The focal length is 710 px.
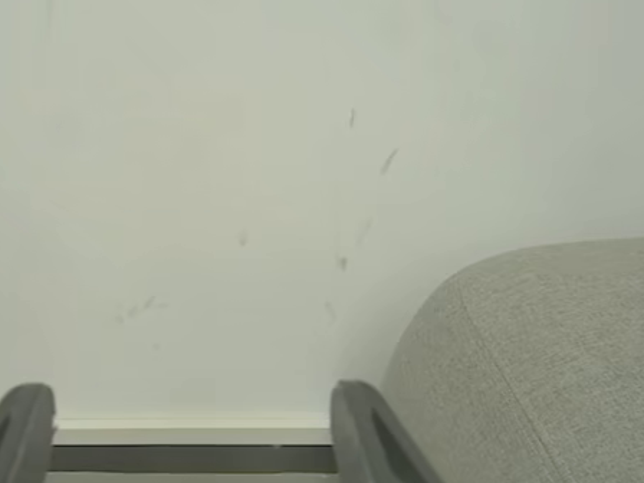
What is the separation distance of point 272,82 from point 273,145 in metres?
0.048

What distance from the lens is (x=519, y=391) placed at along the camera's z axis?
14.52 inches

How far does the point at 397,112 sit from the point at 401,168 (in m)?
0.045

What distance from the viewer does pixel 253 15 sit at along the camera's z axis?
554 millimetres

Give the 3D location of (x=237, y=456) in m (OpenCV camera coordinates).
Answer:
(-0.086, 0.224, 0.709)

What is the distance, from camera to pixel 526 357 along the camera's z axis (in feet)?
1.271

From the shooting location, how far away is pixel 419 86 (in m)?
0.584

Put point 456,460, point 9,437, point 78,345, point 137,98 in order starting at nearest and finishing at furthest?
1. point 9,437
2. point 456,460
3. point 137,98
4. point 78,345

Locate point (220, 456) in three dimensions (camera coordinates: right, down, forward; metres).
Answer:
(-0.104, 0.224, 0.708)

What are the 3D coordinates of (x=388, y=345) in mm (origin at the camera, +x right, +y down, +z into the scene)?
(63, 99, 672)

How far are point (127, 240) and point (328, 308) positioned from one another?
0.192 meters

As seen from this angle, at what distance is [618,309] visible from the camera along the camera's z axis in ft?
1.316

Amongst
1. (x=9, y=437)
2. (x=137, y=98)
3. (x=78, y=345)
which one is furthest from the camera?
(x=78, y=345)

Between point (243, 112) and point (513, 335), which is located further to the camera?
point (243, 112)

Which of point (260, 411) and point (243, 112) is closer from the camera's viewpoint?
point (243, 112)

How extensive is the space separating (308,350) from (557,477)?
371 mm

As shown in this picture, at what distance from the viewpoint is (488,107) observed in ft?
1.946

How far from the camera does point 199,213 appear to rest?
609mm

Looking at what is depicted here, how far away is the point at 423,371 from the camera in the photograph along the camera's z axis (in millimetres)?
452

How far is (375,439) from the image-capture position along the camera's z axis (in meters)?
0.096

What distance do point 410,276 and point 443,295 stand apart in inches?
6.33

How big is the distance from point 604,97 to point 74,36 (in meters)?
0.406

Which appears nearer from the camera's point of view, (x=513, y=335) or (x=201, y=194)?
(x=513, y=335)
